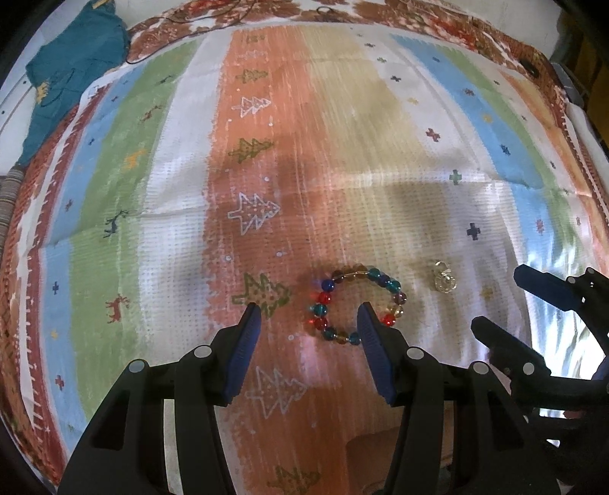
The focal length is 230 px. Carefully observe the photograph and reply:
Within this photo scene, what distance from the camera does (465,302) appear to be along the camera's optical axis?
0.526 feet

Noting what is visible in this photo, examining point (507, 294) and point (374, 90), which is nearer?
point (507, 294)

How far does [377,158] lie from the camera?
0.635ft

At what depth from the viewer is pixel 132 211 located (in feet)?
0.57

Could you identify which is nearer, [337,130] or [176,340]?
[176,340]

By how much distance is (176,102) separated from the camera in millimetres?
217

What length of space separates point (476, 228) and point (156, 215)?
0.29 m

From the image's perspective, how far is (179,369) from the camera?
0.06 metres

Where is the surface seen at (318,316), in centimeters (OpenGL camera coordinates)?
(0.7, -4.5, -15.9)

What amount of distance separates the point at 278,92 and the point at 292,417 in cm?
30.9

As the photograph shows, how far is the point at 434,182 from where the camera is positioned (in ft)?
0.62

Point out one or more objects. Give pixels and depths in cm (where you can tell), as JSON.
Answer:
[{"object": "striped cloth", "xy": [342, 152], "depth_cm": 19.5}, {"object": "small gold trinket", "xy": [443, 280], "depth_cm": 16.5}, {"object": "teal garment", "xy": [68, 68]}]

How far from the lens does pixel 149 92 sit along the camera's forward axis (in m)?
0.23

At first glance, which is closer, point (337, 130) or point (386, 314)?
point (386, 314)

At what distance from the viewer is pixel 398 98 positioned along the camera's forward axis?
22.2cm

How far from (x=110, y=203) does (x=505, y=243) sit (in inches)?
16.01

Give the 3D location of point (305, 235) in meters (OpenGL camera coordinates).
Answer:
(-0.002, 0.012, -0.176)

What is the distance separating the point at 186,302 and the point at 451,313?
0.21m
